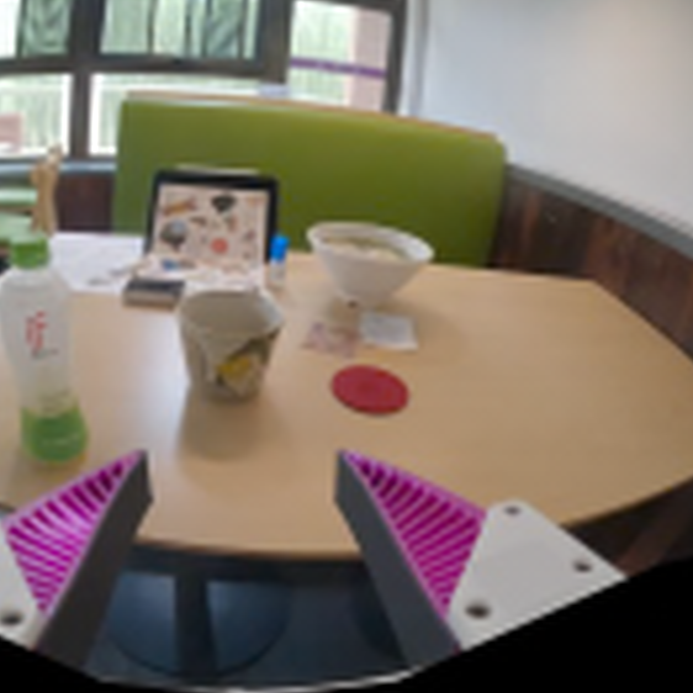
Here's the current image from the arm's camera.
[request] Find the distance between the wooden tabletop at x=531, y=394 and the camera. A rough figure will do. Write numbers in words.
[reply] fifty-seven centimetres
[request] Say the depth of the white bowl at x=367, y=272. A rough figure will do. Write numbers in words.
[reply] sixty-six centimetres
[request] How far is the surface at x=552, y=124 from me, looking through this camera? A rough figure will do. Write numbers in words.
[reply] one hundred sixty-three centimetres
